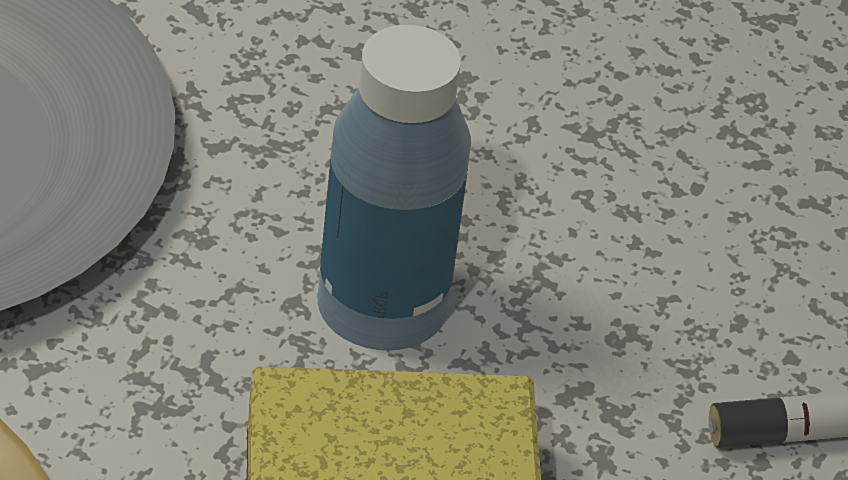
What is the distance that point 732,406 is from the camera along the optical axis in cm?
103.1

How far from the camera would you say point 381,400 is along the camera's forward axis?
997mm

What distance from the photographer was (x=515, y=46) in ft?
3.82

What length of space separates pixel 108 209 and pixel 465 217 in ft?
0.40

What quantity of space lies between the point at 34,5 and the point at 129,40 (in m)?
0.04

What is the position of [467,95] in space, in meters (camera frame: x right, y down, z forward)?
(0.015, -0.050, 1.143)

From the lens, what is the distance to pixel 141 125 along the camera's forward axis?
1.10m

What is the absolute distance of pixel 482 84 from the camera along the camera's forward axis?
3.765 feet

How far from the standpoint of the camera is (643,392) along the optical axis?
1052mm

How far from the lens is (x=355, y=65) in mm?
1149

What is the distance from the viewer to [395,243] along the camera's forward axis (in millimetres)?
1019

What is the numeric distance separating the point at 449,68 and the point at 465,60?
165mm

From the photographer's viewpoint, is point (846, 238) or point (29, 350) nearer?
point (29, 350)

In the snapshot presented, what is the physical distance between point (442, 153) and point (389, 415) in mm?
82

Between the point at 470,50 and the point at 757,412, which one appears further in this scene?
the point at 470,50

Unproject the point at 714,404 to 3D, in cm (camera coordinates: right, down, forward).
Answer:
(9.2, 5.2, 103.4)

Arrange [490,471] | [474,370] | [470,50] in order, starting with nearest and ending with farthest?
[490,471], [474,370], [470,50]

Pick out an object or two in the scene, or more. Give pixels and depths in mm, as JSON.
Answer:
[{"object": "battery", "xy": [779, 419], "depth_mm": 1031}]
